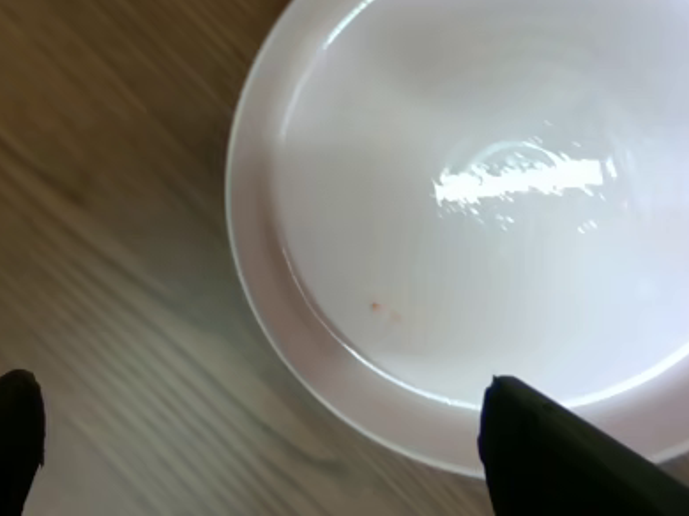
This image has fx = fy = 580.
How far ahead of the fingertips, along the gripper's axis, is the plate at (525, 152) (mm)? Return JSON.
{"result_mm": 114}
Relative to my fingertips, how far to the side is the plate (mm)? Return JSON. Use signs: + is right.
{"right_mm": 91}
